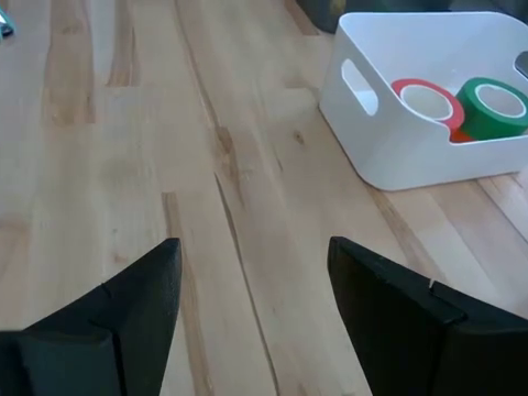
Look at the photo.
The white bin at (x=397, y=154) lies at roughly 10.2 inches from the camera.
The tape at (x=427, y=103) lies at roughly 11.5 inches from the camera.
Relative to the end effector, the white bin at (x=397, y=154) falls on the right.
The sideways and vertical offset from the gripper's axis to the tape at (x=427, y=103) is 6.0 inches right and 1.0 inches up.
